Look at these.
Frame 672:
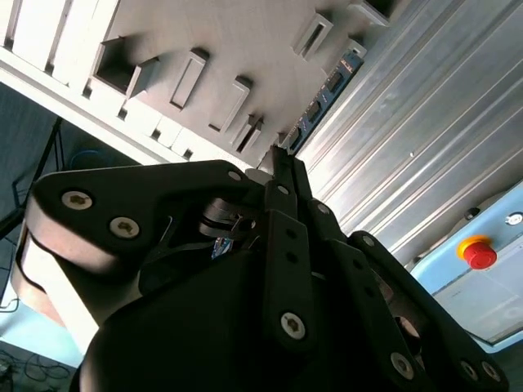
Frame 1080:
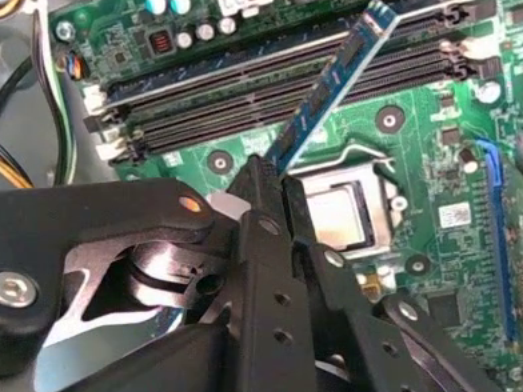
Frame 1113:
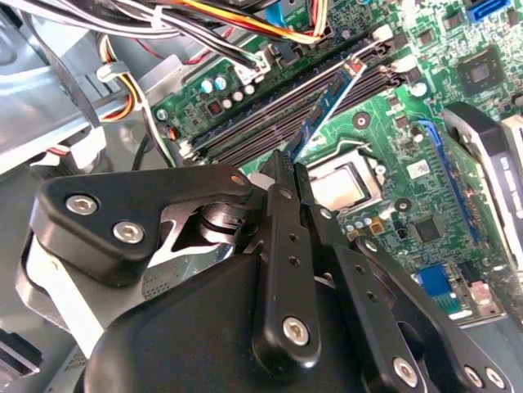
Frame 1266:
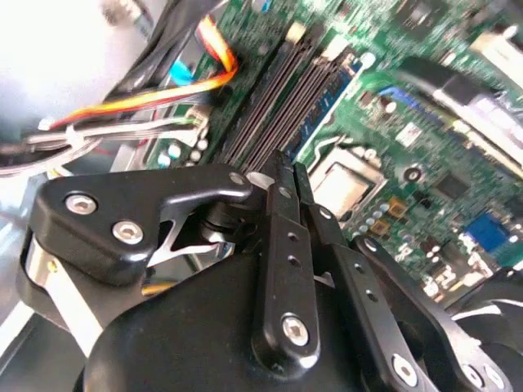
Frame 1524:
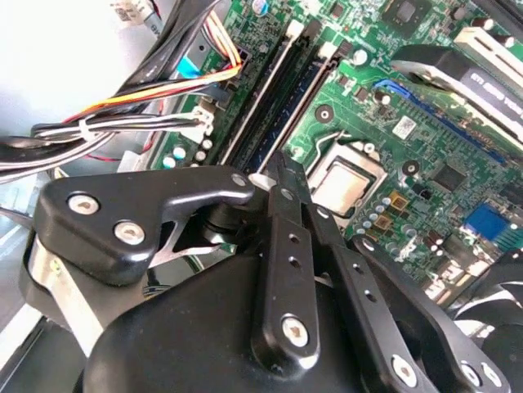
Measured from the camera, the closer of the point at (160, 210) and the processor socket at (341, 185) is the point at (160, 210).
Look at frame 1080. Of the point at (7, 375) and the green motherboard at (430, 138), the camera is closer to the point at (7, 375).
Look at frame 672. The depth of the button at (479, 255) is 33.4 cm.
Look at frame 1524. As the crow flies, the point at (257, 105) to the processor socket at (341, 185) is 8.1 cm.
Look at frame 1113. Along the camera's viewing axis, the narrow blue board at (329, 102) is 15.8 cm out.
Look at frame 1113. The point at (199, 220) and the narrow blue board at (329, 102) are 8.8 cm apart.
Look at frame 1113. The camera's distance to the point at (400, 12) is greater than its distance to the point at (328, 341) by 10.6 cm.
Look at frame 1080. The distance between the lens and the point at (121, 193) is 10.6 cm.
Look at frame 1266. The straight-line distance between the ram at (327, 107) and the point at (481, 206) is 15.3 cm.
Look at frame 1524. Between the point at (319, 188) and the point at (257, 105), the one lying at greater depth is the point at (319, 188).
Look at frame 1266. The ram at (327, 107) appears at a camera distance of 16.4 cm.
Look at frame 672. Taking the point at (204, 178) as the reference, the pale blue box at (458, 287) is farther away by 28.3 cm.
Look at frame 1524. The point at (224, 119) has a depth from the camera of 20.1 cm.
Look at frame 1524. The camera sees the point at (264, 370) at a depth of 6.2 cm.
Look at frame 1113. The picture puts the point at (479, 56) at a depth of 18.6 cm.
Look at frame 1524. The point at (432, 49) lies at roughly 13.9 cm from the camera.
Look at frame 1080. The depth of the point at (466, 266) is 25.4 cm.
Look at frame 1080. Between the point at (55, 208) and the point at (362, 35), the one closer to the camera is the point at (55, 208).
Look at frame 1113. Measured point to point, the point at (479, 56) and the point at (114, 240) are 21.6 cm apart.
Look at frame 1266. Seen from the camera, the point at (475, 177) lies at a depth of 22.0 cm.
